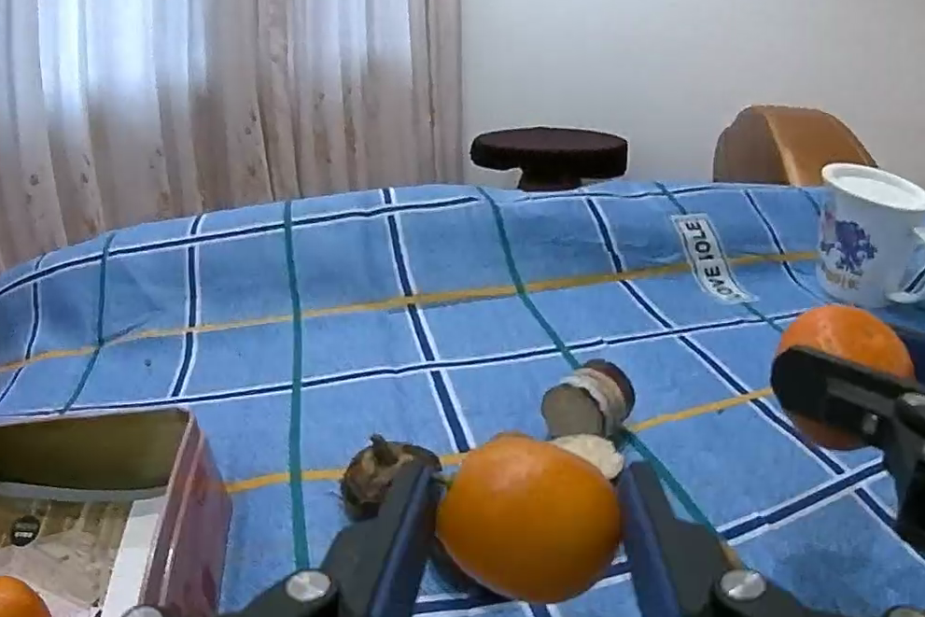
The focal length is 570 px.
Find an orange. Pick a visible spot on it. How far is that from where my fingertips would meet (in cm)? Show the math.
Where the fingertips would meet: at (524, 482), depth ~ 13.1 cm
Orange: at (529, 518), depth ~ 10.5 cm
Ahead = object depth - fingertip depth = 10.5 - 13.1 = -2.6 cm
Right of the fingertips ~ 0.1 cm
Down from the fingertips ~ 0.1 cm
Distance = sqrt(ahead**2 + right**2 + down**2) = sqrt((-2.6)**2 + 0.1**2 + 0.1**2) = 2.6 cm
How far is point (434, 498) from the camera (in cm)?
11.2
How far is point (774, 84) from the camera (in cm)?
218.2
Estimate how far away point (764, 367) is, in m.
0.318
